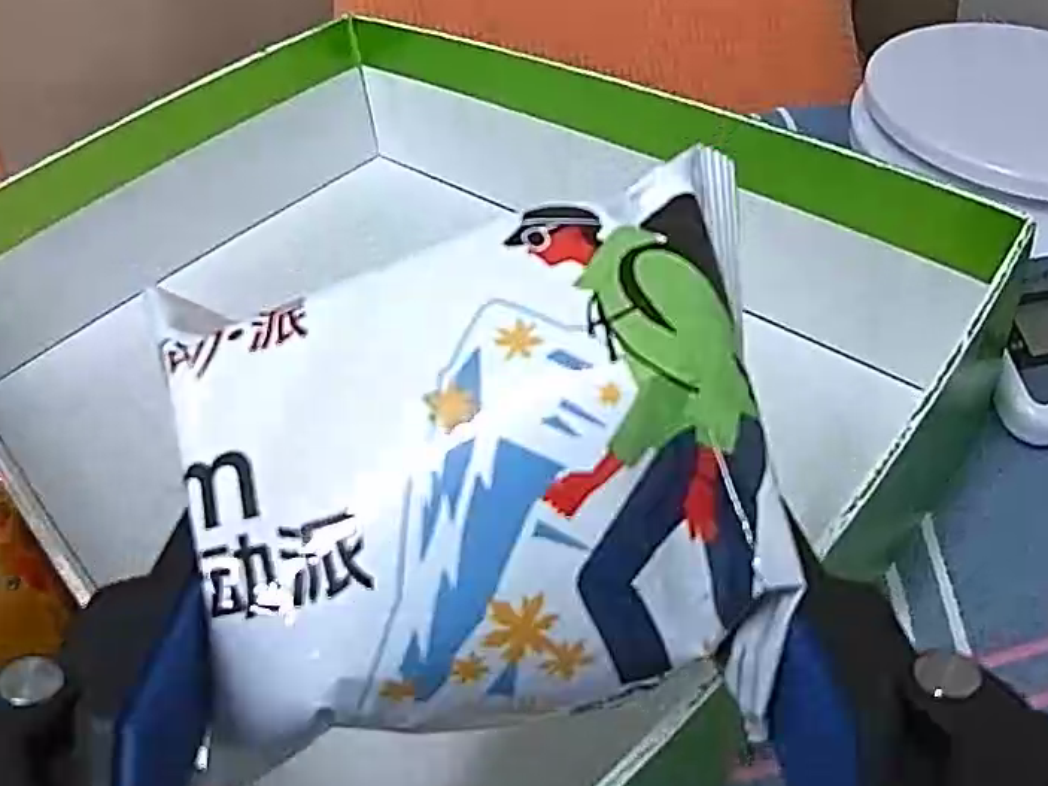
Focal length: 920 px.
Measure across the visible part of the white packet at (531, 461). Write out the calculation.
Real size ≈ 6.2 cm
Edges: (190, 510), (761, 428)
Size in pixels = √((761 - 190)² + (510 - 428)²) = 577 px
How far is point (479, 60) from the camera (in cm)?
32.5
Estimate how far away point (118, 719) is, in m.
0.069
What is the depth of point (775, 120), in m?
0.384
